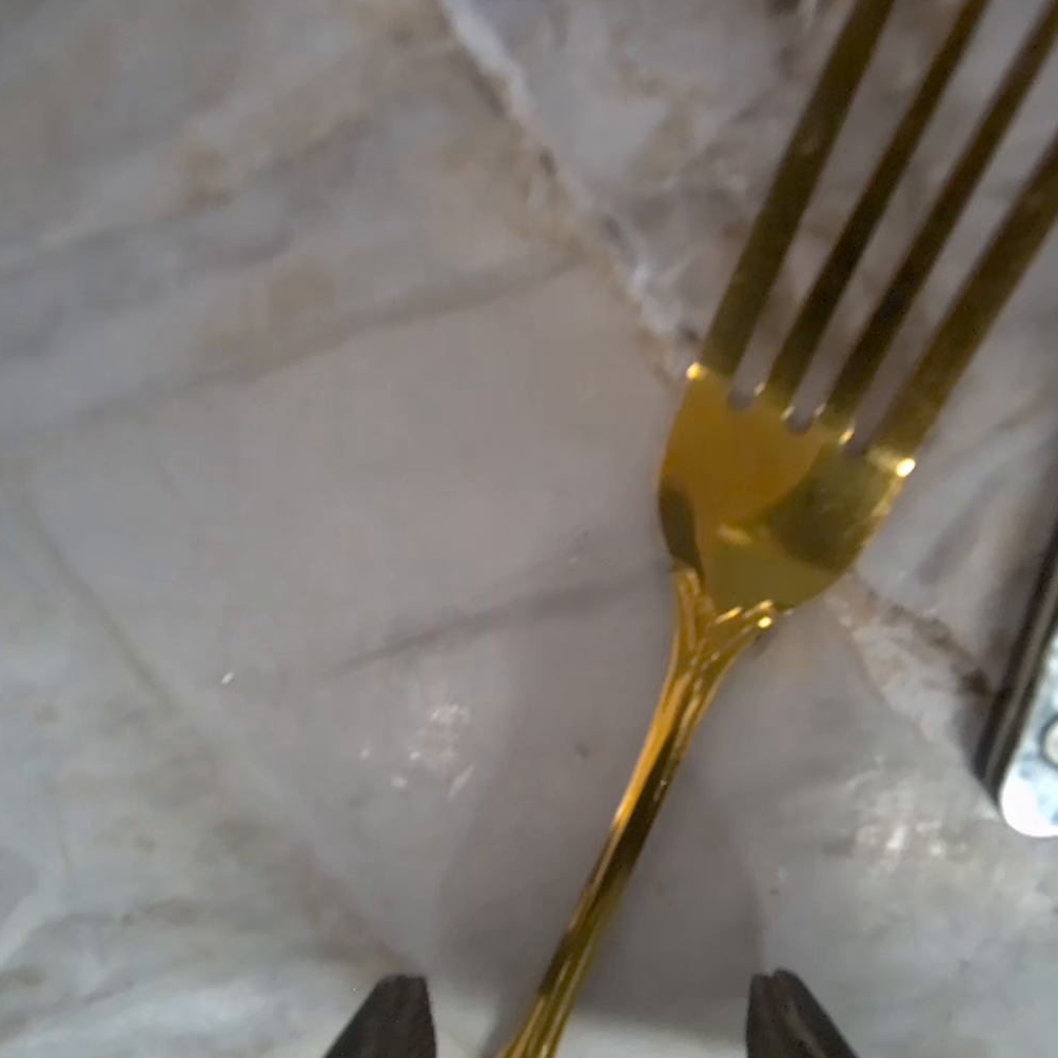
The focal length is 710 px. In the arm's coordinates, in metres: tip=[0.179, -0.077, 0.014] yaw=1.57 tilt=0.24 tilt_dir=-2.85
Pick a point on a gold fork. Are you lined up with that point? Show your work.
Gold fork: at (782, 485)
Spot straight below the gripper: (602, 973)
Gap right in the picture: about 0.022 m
Gap up in the picture: about 0.065 m
Picture right, in the arm's axes = (cos(yaw), sin(yaw)) = (cos(1.57), sin(1.57)) = (0.001, 1.000)
Picture up, in the arm's axes = (-sin(yaw), cos(yaw)) = (-1.000, 0.001)
Move = gap right * picture right + gap up * picture up = 0.022 * (0.001, 1.000) + 0.065 * (-1.000, 0.001) = (-0.065, 0.022) m
Target = tip + move = (0.179, -0.077) + (-0.065, 0.022) = (0.114, -0.055) m
Distance to move = sqrt((-0.065)^2 + 0.022^2) = 0.069 m
Lined up (within 0.02 m)? 0.069 >= 0.02, so no
